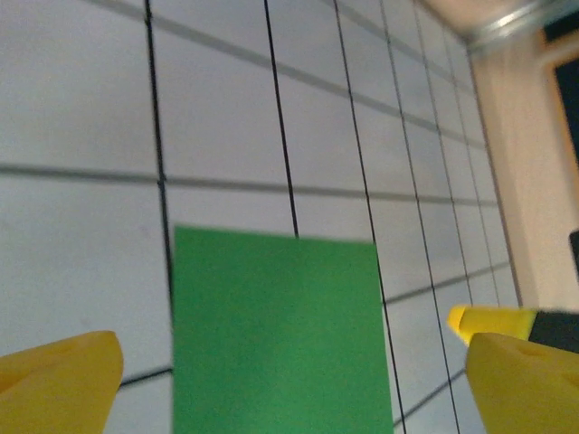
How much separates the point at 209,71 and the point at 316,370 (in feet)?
0.711

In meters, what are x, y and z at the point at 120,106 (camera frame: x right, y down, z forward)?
(-0.089, -0.060, 0.190)

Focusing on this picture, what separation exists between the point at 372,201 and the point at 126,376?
253 millimetres

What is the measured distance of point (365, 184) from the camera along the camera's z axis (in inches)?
13.47

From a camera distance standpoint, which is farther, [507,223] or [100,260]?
[507,223]

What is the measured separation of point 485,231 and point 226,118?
18.59 inches

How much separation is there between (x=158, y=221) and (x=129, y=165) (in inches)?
1.30

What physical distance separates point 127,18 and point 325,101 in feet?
0.566

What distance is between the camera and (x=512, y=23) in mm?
638

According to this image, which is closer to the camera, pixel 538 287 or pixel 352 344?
pixel 352 344

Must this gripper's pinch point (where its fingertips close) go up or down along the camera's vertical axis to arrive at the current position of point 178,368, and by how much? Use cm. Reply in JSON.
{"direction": "down", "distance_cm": 4.4}

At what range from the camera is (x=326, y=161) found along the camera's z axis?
304 mm

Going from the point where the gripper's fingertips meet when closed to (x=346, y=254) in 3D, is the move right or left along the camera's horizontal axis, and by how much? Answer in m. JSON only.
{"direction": "right", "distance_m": 0.047}

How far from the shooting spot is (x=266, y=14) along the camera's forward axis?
0.950 ft

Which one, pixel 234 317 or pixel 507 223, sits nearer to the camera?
pixel 234 317

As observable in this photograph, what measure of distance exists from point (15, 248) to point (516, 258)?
0.724 metres

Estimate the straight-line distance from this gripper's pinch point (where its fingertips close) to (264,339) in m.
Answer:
0.140

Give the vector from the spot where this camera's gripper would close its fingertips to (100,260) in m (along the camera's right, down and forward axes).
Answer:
(-0.090, -0.014, 0.076)

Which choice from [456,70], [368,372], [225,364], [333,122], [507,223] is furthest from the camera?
[507,223]

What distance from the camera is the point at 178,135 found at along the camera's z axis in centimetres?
21.1

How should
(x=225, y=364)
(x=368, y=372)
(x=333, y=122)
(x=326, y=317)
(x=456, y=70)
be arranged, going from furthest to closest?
(x=456, y=70) → (x=333, y=122) → (x=368, y=372) → (x=326, y=317) → (x=225, y=364)

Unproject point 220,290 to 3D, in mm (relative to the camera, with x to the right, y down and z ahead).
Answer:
(-40, 42, 211)

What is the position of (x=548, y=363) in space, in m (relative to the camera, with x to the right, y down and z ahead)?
(0.053, 0.029, 0.073)

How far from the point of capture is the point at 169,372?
0.596 feet

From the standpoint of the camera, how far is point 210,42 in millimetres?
241

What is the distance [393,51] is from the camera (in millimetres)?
442

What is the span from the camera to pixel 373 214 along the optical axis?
1.114 ft
